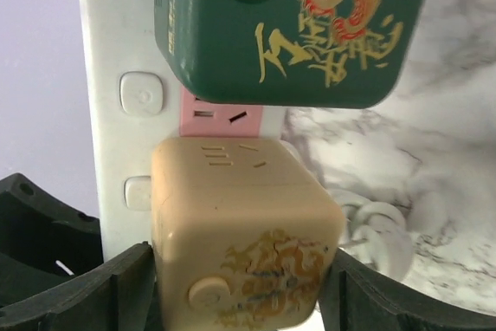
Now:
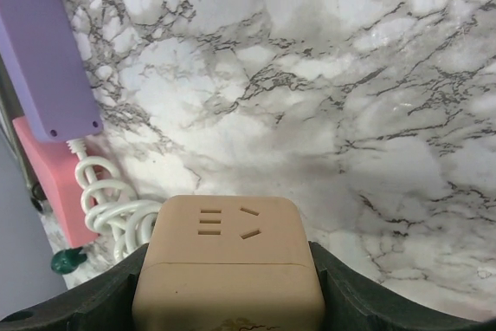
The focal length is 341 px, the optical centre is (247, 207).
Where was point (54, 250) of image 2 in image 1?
hidden
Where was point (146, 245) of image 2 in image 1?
moved
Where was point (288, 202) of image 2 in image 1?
moved
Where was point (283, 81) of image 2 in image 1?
out of view
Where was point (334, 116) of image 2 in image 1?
out of view
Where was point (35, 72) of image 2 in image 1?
hidden
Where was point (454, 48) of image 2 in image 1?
out of view
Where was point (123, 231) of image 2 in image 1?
hidden
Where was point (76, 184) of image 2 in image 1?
hidden
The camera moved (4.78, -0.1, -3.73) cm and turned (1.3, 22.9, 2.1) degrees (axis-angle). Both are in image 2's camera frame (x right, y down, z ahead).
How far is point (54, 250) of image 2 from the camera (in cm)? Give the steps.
In image 1: hidden, so can't triangulate
Estimated depth ≈ 54.5 cm
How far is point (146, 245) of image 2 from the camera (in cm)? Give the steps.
In image 1: it moved, so can't triangulate
Estimated depth ≈ 13.7 cm
